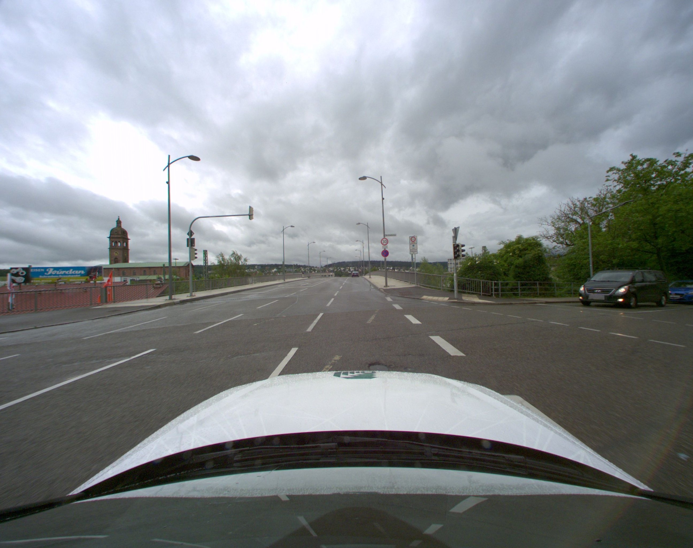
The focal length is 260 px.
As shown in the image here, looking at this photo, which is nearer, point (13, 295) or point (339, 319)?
point (339, 319)

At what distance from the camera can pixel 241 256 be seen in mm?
45466

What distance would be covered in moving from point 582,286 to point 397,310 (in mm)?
11034

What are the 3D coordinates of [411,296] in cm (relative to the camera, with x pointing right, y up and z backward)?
(351, -140, -1513)

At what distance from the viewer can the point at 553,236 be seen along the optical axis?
3272 centimetres

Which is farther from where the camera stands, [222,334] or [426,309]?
[426,309]

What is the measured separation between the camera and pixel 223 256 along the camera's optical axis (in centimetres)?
4742

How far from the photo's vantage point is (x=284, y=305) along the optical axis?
38.8ft

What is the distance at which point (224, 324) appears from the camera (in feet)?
26.6

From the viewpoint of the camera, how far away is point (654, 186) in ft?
69.1

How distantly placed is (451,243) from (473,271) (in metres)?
4.68

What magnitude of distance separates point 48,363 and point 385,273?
123ft

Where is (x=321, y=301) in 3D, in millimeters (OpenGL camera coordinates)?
(-1592, -1510, -13737)

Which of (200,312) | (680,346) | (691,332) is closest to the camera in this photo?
(680,346)

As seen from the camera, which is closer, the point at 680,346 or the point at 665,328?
the point at 680,346

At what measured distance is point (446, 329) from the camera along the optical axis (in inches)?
270

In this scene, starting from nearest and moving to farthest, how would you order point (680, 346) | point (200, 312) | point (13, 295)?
1. point (680, 346)
2. point (200, 312)
3. point (13, 295)

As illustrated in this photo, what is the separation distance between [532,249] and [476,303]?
31.3 feet

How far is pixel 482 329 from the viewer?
684cm

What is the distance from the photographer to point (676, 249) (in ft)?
79.7

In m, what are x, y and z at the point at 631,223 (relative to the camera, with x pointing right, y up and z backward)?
(19.57, 3.41, -18.13)

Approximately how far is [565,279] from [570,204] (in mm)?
21304

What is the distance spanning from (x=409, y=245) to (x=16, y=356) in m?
19.2
